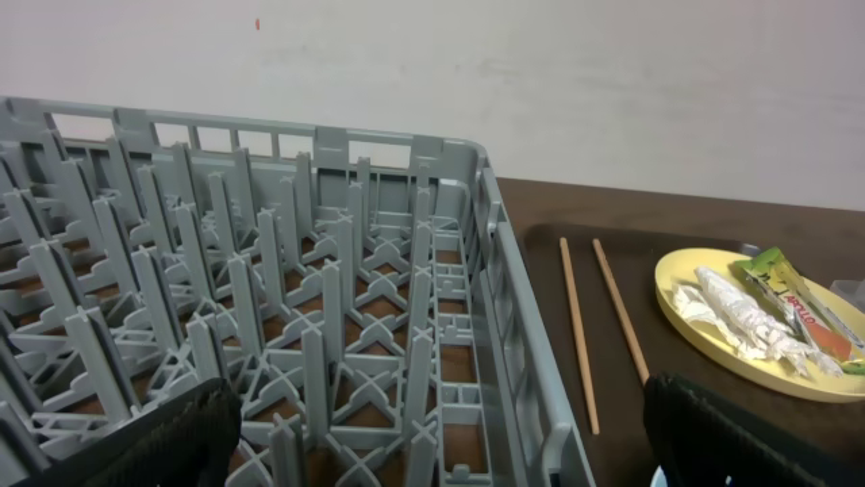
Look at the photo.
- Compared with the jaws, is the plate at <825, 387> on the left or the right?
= right
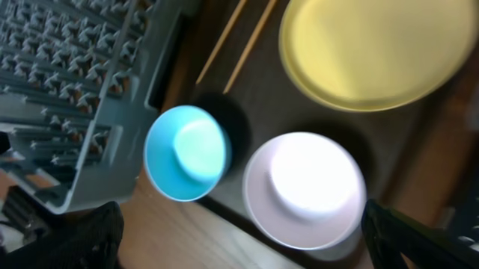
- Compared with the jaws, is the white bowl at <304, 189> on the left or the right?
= right
